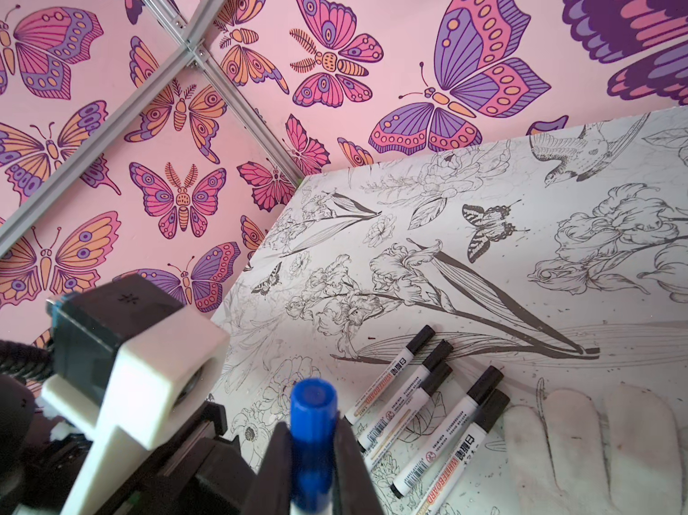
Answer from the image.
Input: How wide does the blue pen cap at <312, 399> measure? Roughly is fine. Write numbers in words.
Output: One centimetre
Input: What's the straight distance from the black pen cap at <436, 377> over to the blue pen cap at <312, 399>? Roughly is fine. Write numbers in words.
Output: Twenty-seven centimetres
